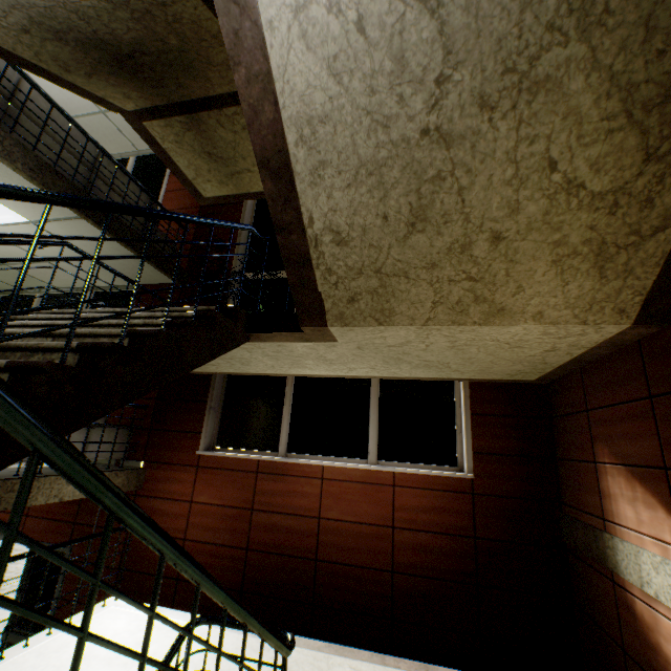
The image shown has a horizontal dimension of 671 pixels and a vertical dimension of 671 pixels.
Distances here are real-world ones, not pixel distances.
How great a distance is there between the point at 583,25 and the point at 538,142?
1.51 ft

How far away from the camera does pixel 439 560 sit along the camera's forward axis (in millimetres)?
4164

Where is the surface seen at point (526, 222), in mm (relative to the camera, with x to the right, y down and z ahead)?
(1185, -698, 2078)

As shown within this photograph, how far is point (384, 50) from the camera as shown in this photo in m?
1.68

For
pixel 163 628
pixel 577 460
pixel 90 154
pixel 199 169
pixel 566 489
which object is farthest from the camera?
pixel 199 169

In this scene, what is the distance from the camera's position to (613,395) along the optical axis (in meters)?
2.98

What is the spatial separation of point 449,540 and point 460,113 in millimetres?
4528

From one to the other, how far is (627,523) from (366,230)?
10.6 feet

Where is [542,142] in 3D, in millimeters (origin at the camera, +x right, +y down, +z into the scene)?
(1114, -1041, 1805)

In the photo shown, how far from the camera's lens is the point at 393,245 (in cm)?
232

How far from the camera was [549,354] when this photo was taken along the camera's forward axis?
3229 millimetres

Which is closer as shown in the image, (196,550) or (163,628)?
(163,628)

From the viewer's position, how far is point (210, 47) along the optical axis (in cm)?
357

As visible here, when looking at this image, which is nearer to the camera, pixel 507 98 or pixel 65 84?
pixel 507 98

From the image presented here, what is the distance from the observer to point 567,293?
91.4 inches

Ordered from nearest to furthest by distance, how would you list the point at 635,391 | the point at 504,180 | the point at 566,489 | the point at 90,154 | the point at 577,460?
the point at 504,180, the point at 635,391, the point at 577,460, the point at 566,489, the point at 90,154

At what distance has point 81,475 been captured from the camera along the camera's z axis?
2.86 feet

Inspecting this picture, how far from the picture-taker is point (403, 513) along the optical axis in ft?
14.5

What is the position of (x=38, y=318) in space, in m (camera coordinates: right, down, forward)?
(-2.82, -0.16, 3.18)

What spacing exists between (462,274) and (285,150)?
143cm

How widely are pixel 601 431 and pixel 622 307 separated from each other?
1506 millimetres

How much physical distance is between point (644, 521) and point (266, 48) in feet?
13.5

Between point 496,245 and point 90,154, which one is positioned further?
point 90,154
